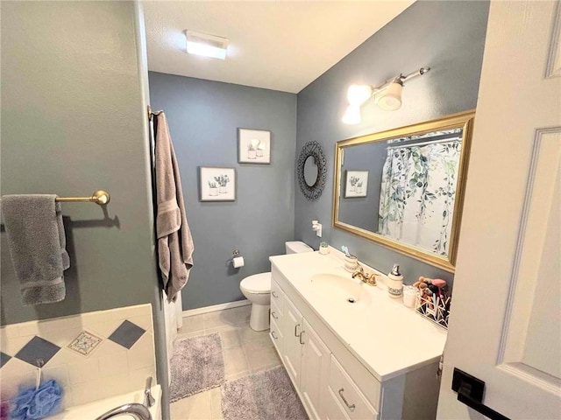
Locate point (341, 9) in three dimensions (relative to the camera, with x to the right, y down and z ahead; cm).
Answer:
(34, -111, 129)

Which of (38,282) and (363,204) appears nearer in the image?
(38,282)

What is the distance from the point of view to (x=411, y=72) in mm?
1266

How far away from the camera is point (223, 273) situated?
2551 millimetres

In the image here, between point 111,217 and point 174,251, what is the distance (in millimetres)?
294

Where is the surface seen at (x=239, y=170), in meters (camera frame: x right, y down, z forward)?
(-0.42, -0.41, 2.43)

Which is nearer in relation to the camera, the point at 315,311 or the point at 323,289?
the point at 315,311

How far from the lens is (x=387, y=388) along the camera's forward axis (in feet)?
2.74

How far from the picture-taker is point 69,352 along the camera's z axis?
3.09 feet

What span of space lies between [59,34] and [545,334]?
5.21ft

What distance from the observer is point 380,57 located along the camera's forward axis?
145cm

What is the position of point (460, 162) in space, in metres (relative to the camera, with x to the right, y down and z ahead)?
(0.82, -0.22, 1.07)

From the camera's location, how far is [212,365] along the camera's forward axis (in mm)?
1841

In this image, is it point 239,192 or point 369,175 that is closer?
point 369,175

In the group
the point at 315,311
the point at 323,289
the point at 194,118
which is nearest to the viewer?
the point at 315,311

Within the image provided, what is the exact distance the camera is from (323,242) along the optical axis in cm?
209

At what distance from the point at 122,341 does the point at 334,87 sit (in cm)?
212

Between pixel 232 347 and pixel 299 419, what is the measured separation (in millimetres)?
809

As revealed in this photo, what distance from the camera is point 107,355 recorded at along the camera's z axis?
38.9 inches

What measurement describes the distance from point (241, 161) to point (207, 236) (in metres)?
0.85

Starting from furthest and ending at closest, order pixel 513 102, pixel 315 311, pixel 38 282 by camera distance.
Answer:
pixel 315 311, pixel 38 282, pixel 513 102

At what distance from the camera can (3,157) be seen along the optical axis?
781mm

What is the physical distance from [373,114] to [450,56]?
49 centimetres
